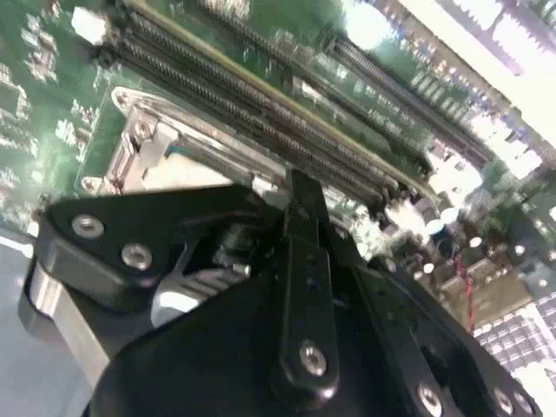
Input: Camera distance of point (13, 335) in mm? Tell me briefly.
Output: Close to 176 millimetres.
Input: How far does point (391, 168) lie from the point of view of this shot in mm? Tell me briefly.
Output: The camera is 161 millimetres from point (391, 168).
Input: Does point (307, 92) fall at a range of less than 60 millimetres from the camera? Answer yes or no.
Output: No
